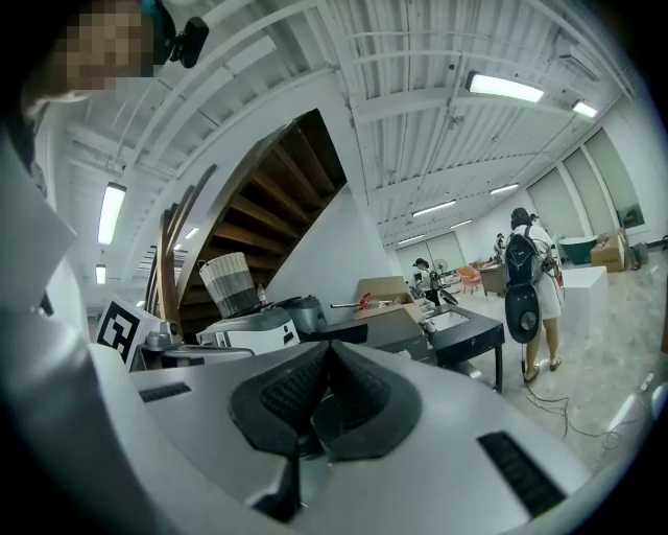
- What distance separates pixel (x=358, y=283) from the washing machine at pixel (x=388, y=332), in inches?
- Roughly 55.5in.
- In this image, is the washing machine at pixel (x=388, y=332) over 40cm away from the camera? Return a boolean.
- true
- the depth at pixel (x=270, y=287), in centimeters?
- Roughly 226.1cm from the viewpoint.
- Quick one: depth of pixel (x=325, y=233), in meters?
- 2.177m, roughly.
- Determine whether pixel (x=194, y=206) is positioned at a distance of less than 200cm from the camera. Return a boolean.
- true
